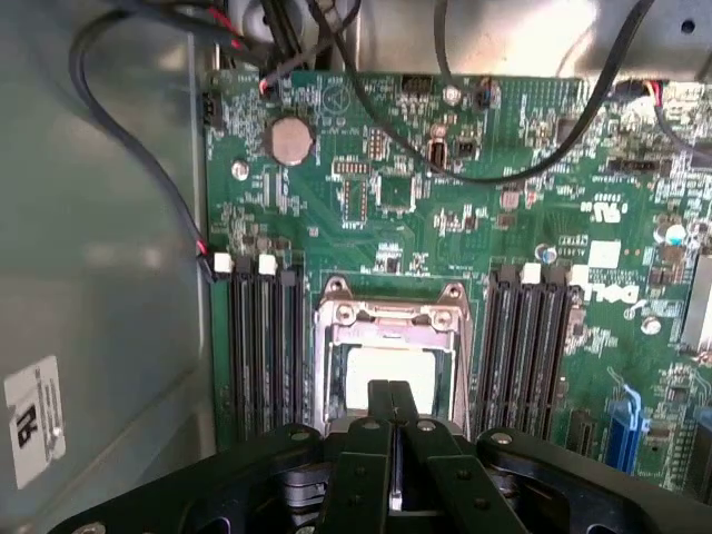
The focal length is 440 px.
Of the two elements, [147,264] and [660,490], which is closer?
[660,490]

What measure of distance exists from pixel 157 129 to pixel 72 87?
46mm

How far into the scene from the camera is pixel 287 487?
0.322 feet

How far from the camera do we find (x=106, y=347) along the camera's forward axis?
0.468 ft

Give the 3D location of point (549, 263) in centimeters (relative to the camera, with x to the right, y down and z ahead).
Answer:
(8.7, -0.4, 19.7)

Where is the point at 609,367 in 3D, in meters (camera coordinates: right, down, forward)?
(0.124, 0.047, 0.212)

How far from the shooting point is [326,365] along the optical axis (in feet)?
0.72

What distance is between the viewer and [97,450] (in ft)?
0.46

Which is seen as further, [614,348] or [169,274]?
[614,348]

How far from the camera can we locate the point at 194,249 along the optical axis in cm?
20.5

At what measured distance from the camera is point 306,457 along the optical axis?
3.89 inches

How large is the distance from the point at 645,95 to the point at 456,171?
0.08 m

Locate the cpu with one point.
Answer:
(367, 374)

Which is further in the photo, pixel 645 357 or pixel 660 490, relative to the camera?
pixel 645 357

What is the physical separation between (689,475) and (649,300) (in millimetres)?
98

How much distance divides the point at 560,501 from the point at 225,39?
16.8 centimetres

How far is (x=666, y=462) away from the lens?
221 millimetres

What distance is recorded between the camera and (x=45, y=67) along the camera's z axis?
0.11 m
